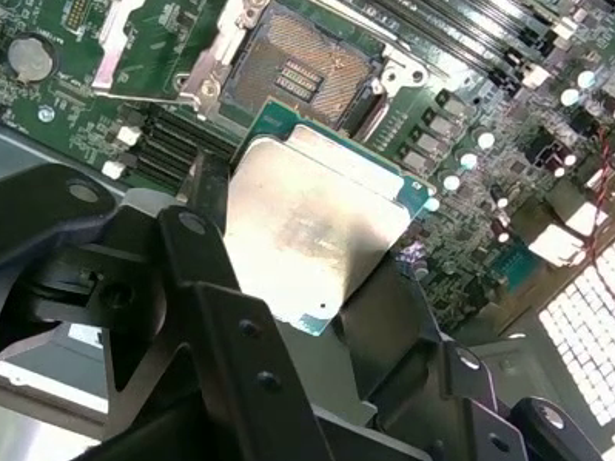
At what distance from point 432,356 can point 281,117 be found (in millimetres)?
62

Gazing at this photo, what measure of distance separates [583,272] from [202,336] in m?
0.28

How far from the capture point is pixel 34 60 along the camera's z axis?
0.894ft

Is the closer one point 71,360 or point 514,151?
point 71,360

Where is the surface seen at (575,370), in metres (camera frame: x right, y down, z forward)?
(0.123, 0.065, 0.288)

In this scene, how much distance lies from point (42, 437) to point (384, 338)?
1.024ft

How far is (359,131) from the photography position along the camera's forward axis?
1.001 ft

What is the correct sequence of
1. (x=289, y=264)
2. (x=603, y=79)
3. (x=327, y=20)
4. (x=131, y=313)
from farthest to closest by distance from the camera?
(x=603, y=79), (x=327, y=20), (x=289, y=264), (x=131, y=313)

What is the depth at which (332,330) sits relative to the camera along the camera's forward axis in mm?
327

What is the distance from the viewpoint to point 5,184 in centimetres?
9.2

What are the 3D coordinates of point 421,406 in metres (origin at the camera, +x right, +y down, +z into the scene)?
(0.021, 0.033, 0.113)

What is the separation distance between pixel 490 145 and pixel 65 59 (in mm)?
206

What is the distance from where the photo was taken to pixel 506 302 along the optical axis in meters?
0.34

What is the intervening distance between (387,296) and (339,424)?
60mm

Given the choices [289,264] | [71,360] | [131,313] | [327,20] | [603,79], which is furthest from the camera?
[603,79]

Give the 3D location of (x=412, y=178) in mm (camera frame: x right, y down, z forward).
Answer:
(25, -12, 151)

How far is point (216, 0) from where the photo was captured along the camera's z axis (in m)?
0.27

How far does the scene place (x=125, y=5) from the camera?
0.22 metres

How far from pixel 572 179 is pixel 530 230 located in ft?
0.10

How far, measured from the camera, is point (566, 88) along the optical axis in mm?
299

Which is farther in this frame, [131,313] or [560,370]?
[560,370]

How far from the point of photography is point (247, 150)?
136 millimetres

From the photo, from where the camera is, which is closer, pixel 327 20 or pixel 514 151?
pixel 327 20
